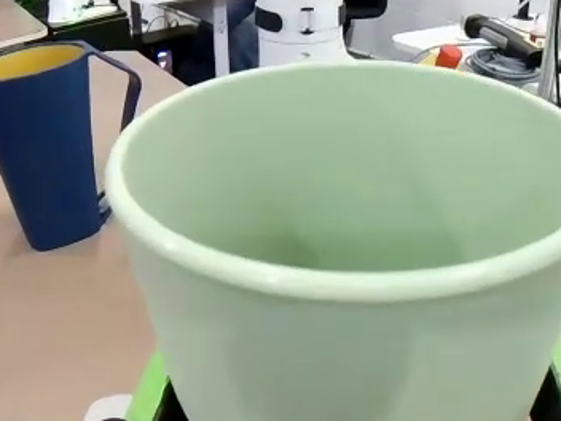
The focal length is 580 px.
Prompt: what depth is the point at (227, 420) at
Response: 8.6 cm

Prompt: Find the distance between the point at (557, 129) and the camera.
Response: 9.7 cm

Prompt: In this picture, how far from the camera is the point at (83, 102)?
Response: 33.0 cm

